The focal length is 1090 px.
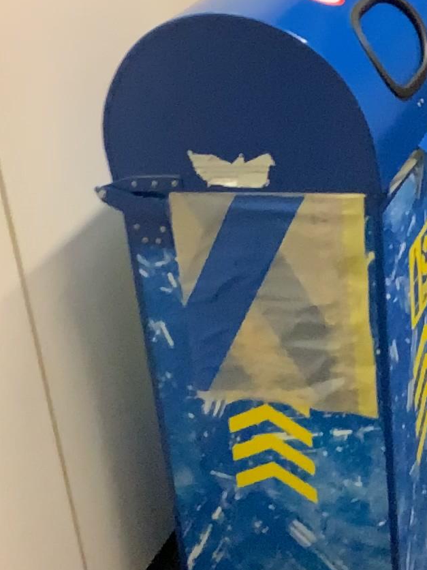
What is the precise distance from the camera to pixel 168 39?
1.32 m

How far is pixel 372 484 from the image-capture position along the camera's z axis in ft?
5.17

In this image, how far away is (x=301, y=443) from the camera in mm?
1525

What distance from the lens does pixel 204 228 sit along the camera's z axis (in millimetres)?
1425

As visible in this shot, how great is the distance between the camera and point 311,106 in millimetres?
1269

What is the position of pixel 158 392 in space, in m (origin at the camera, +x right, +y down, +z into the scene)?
(-0.08, 0.16, 1.63)

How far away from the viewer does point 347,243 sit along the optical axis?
1.35 metres

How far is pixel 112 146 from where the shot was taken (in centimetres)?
142

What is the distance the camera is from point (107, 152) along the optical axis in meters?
1.42

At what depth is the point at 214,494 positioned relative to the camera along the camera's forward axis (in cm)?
166
